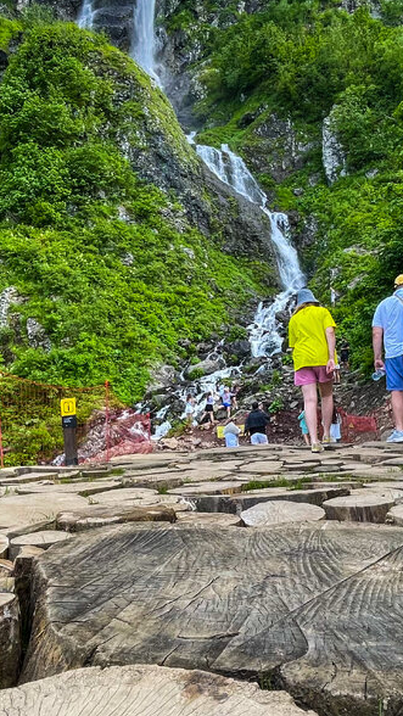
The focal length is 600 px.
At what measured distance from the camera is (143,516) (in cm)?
212

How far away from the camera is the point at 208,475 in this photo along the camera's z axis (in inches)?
142

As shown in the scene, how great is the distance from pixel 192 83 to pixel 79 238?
721 inches

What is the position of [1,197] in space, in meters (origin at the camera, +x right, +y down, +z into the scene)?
(-5.23, -4.20, 15.74)

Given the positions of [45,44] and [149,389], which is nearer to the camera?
[149,389]

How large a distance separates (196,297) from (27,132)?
688cm

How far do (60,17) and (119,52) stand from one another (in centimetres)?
1324

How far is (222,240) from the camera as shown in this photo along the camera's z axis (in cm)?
1837

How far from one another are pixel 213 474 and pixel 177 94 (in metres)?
30.1

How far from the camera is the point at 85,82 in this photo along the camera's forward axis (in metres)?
18.2

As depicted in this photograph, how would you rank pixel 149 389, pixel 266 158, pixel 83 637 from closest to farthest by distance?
pixel 83 637 → pixel 149 389 → pixel 266 158

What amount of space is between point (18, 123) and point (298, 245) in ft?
30.3

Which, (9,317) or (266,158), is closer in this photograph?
(9,317)

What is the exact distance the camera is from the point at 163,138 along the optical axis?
61.9ft

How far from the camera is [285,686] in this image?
2.72 ft

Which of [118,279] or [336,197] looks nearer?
[118,279]

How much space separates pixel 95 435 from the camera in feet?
34.6

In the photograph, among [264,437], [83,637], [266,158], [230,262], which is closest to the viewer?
[83,637]

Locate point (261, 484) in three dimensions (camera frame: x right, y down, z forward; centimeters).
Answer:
(30, 64, 303)

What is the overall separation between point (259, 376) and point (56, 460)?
4145mm

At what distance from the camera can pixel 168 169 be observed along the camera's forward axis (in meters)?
18.5

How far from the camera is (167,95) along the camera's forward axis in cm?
3016

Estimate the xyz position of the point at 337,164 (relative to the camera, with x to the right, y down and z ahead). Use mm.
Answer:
(4802, -6791, 21097)
